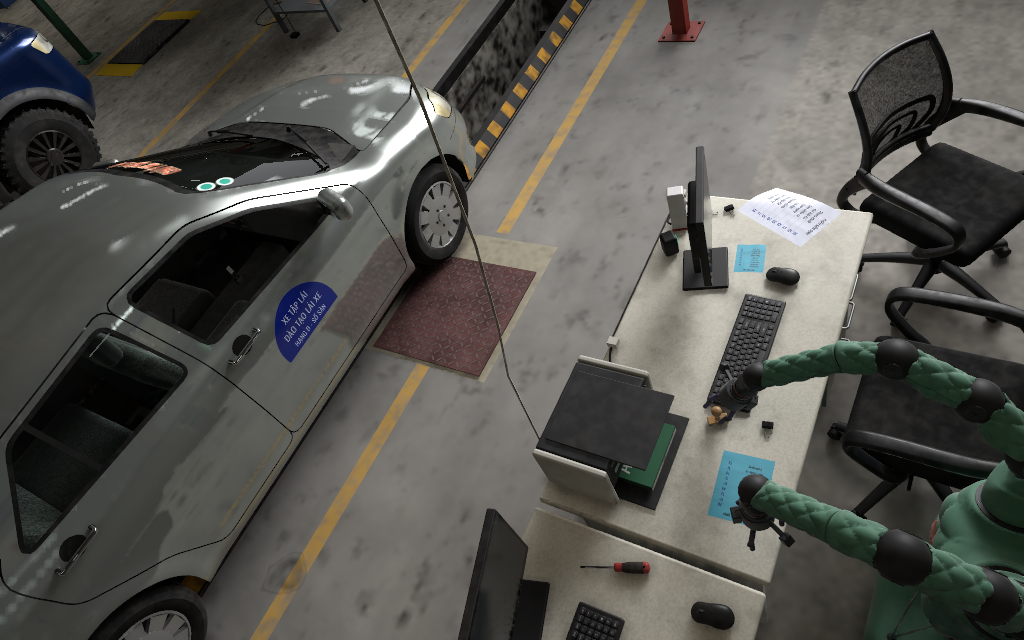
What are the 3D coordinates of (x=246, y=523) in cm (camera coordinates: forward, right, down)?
(336.2, -131.0, 100.4)

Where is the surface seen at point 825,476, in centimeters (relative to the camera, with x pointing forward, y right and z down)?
(265.9, 122.3, 61.1)

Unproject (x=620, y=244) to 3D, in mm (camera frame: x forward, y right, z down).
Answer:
(3707, 590, -411)

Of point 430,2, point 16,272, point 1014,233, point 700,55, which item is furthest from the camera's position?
point 430,2

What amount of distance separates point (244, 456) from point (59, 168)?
4312 mm

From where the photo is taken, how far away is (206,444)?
2810mm

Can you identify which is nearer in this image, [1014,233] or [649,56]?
[1014,233]

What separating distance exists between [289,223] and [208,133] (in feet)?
3.644

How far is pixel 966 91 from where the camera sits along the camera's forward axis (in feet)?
11.769

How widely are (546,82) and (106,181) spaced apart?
292.3 cm

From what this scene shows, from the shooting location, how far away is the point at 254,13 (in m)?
7.291

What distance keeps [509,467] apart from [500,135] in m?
2.433

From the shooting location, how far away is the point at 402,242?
11.826 feet

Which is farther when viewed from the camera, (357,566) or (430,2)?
(430,2)

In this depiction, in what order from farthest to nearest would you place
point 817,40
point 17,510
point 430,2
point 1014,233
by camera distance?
point 430,2 > point 817,40 > point 1014,233 > point 17,510

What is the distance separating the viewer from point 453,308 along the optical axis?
3.796m

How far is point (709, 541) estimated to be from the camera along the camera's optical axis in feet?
6.306

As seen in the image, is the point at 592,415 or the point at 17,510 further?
the point at 17,510

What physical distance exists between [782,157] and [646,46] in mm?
1521

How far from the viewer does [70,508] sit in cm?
245.0

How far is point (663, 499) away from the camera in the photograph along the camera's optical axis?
2034 millimetres

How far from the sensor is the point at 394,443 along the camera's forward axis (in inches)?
133.52

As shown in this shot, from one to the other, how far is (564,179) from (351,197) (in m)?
1.433
